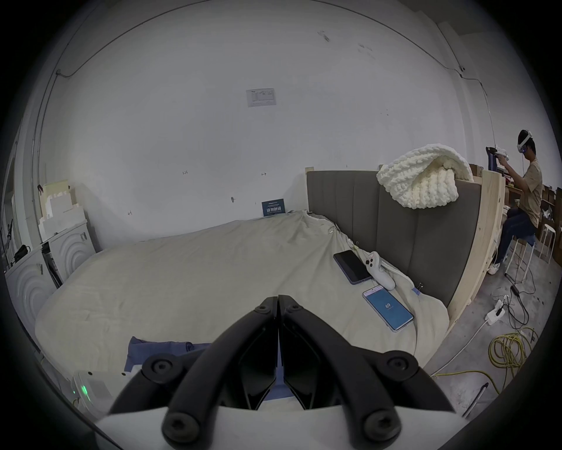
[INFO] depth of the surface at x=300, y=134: 1.20 m
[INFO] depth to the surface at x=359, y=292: 0.42 m
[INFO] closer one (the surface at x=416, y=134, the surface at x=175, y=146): The surface at x=175, y=146
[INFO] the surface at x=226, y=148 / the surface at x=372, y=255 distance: 1.17 m
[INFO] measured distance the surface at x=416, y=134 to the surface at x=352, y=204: 1.86 m
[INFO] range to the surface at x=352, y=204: 0.65 m
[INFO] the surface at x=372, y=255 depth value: 0.46 m
